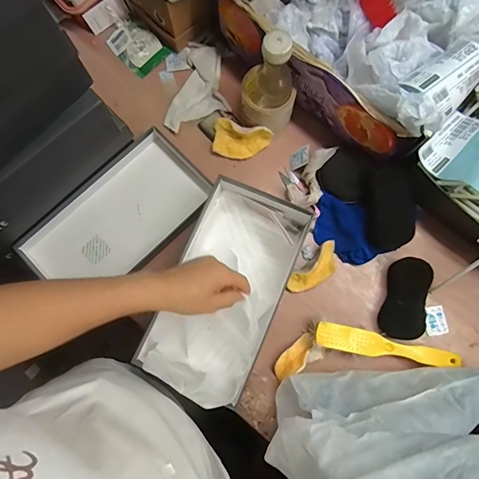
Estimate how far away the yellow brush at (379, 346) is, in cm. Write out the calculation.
Edge pixels: (313, 332), (461, 361)
Actual size across the line of sight: about 23.0 cm
Apparent size = sqrt((461 - 313)^2 + (361 - 332)^2) = 151 px
Focal length: about 360 px
Depth = focal length * actual size / apparent size = 360 * 23.0 / 151 = 54.8 cm
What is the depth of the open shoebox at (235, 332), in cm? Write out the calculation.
Edge pixels: (273, 196), (181, 394)
Actual size across the line of sight: about 32.7 cm
Apparent size = sqrt((273 - 181)^2 + (394 - 196)^2) = 218 px
Depth = focal length * actual size / apparent size = 360 * 32.7 / 218 = 54.0 cm
